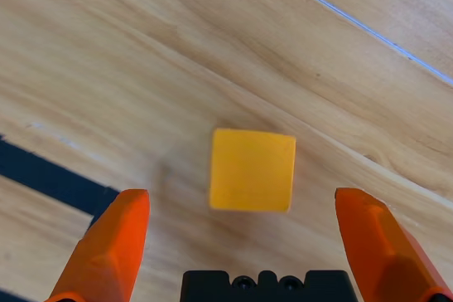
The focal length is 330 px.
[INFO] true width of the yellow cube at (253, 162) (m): 0.040
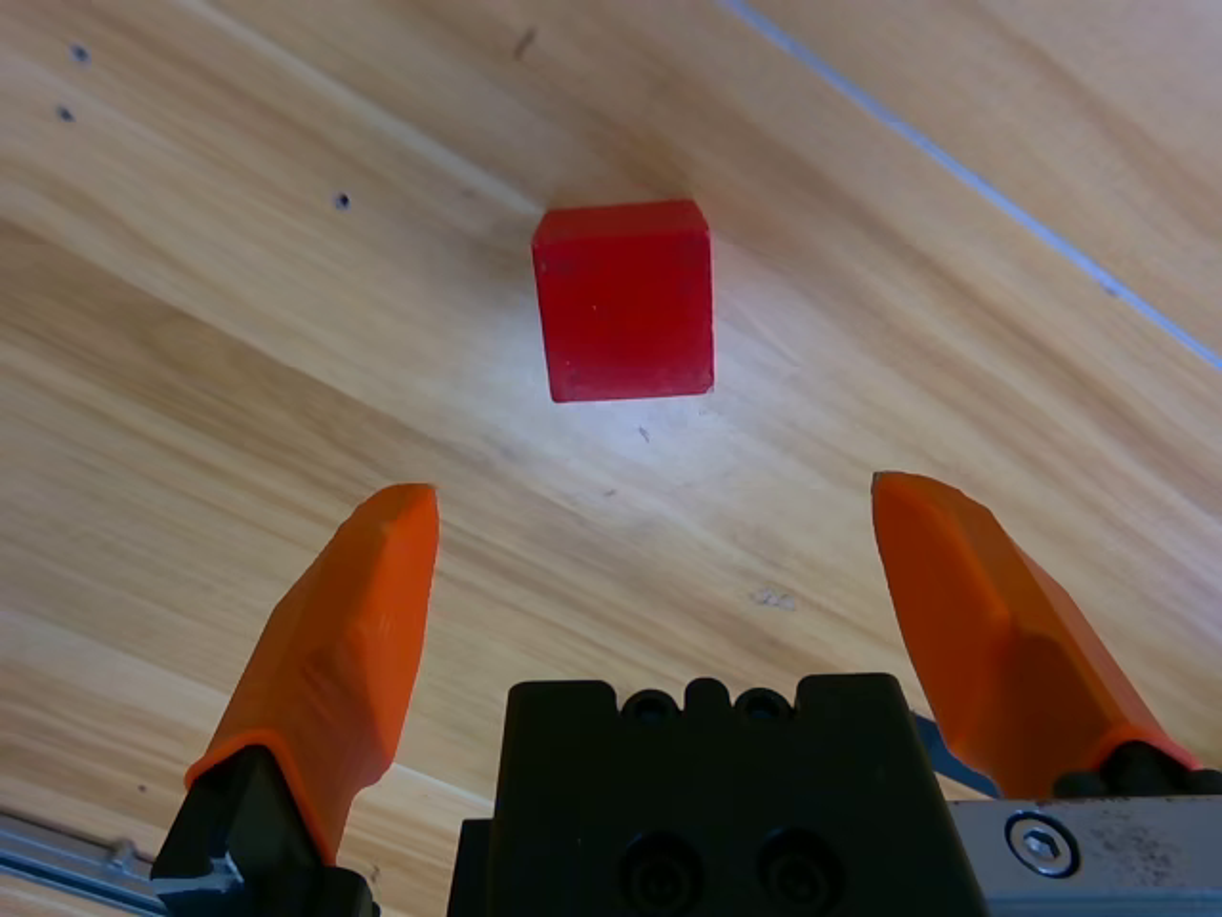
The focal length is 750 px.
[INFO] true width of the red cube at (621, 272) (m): 0.039
